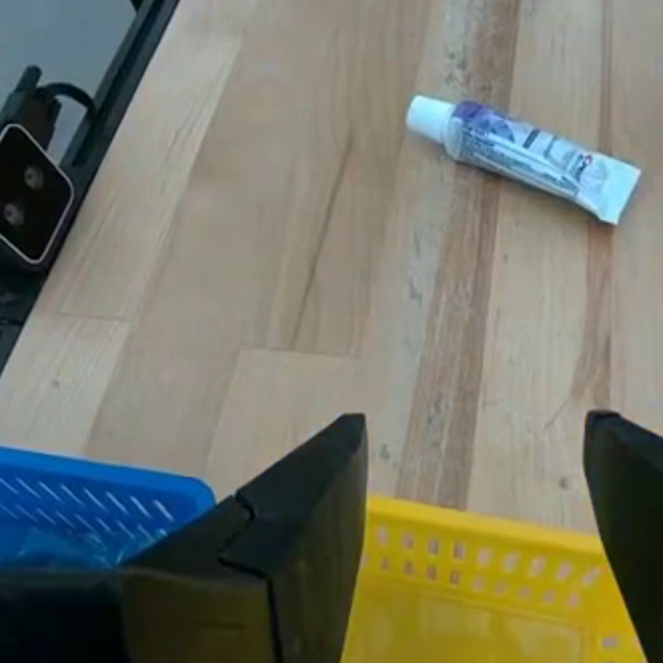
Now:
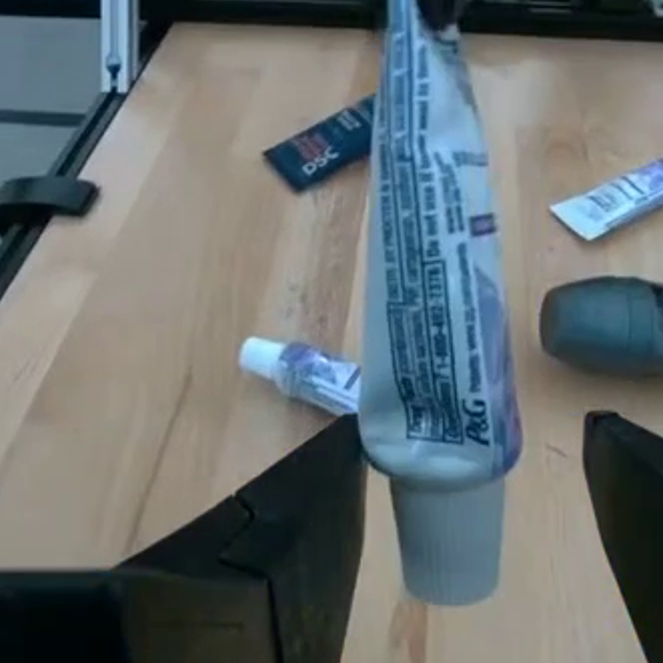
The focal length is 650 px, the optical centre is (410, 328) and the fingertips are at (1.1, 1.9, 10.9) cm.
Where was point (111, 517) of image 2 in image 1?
[282, 280]
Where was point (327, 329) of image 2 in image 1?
[491, 97]
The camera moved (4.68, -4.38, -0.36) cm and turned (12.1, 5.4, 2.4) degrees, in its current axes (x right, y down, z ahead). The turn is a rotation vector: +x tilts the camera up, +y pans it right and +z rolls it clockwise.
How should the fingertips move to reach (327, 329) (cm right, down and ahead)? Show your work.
In image 1: (491, 97)
Lens distortion: small
Without the rotation = (491, 97) rotated by (-12.1, -5.4, -2.4) degrees = (420, 242)
Disparity in x = 420 − 327 = 93 px
Pixels from centre = 420 − 410 = 10 px
Depth = (focal length × move right − pixels from centre × move ahead) ÷ disparity = (650 × 4.68 − 10 × (-0.36)) ÷ 93 = (3042 − (-3.6)) ÷ 93 = 3045.6 ÷ 93 = 32.7 cm
Right of the camera = (x − centre x) × depth ÷ focal length = (327 − 410) × 32.7 ÷ 650 = -4.2 cm
Down from the camera = (y − centre y) × depth ÷ focal length = (329 − 328) × 32.7 ÷ 650 = 0.1 cm
From the fingertips = (right, down, depth) − fingertips = (-4.2, 0.1, 32.7) − (1.1, 1.9, 10.9) = (-5.3, -1.8, 21.8) cm
Between the fingers? no
